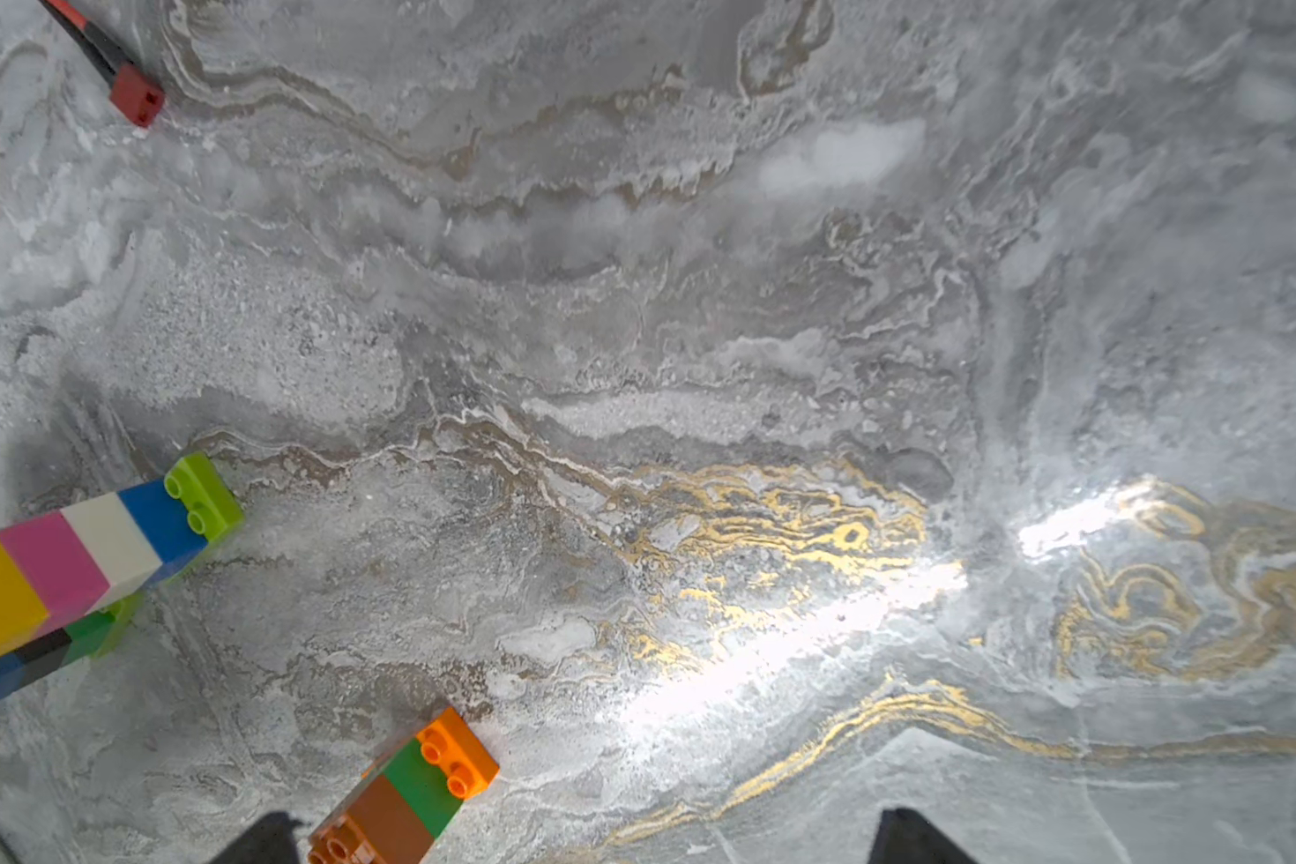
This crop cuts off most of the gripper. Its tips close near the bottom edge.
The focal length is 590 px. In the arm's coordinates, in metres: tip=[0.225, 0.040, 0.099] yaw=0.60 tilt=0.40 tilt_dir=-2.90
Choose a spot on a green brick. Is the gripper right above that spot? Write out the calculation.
Green brick: at (419, 779)
Going straight down, the gripper lands at: (714, 592)
Offset right in the image ≈ -0.103 m
Offset up in the image ≈ -0.086 m
Image right, in the arm's axes = (cos(yaw), sin(yaw)) = (cos(0.60), sin(0.60)) = (0.825, 0.565)
Image up, in the arm's axes = (-sin(yaw), cos(yaw)) = (-0.565, 0.825)
Move = offset right × image right + offset up × image up = -0.103 × (0.825, 0.565) + (-0.086) × (-0.565, 0.825) = (-0.036, -0.129) m
New position = tip + move = (0.225, 0.040) + (-0.036, -0.129) = (0.189, -0.089) m
Distance to move = √((-0.036)² + (-0.129)²) = 0.134 m
Lined up (within 0.02 m)? 0.134 ≥ 0.02, so no
